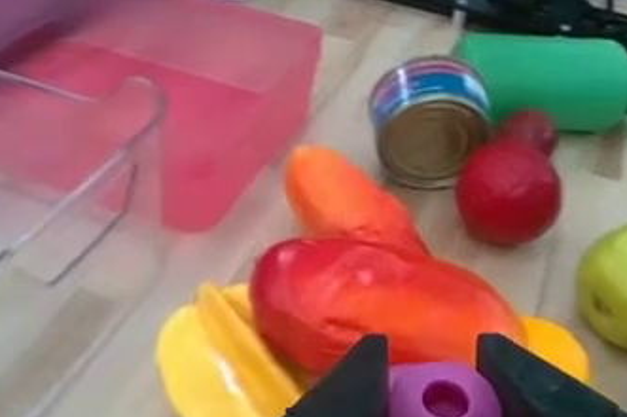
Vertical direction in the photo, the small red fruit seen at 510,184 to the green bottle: up.
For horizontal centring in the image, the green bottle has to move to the left.
